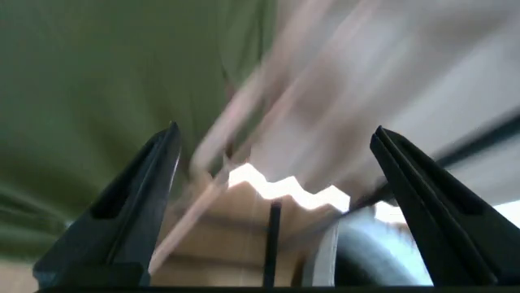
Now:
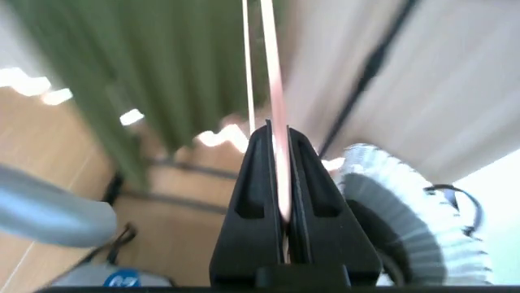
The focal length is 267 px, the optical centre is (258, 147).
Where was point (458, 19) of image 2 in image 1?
[489, 89]
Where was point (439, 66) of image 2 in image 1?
[455, 128]
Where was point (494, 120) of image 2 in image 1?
[503, 177]
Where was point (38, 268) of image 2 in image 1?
out of view
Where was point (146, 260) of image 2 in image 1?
out of view
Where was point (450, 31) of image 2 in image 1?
[476, 99]
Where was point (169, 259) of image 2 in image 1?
out of view
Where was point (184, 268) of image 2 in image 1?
out of view
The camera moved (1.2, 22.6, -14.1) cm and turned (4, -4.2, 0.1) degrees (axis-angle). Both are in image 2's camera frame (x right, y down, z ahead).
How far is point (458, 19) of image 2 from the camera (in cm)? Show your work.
In image 1: (489, 89)
Lens distortion: small
Without the rotation = (489, 89) rotated by (-4, 4.2, -0.1) degrees = (522, 104)
Disparity in y = 104 − 19 = 85 px
Pixels from centre = 104 − 147 = -43 px
Depth = (focal length × move down − pixels from centre × move ahead) ÷ disparity = (267 × 22.6 − (-43) × (-14.1)) ÷ 85 = (6034.2 − 606.3) ÷ 85 = 5427.9 ÷ 85 = 63.9 cm
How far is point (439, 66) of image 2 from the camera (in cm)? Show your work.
In image 1: (455, 128)
Lens distortion: small
Without the rotation = (455, 128) rotated by (-4, 4.2, -0.1) degrees = (486, 146)
Disparity in y = 146 − 66 = 80 px
Pixels from centre = 146 − 147 = -1 px
Depth = (focal length × move down − pixels from centre × move ahead) ÷ disparity = (267 × 22.6 − (-1) × (-14.1)) ÷ 80 = (6034.2 − 14.1) ÷ 80 = 6020.1 ÷ 80 = 75.3 cm
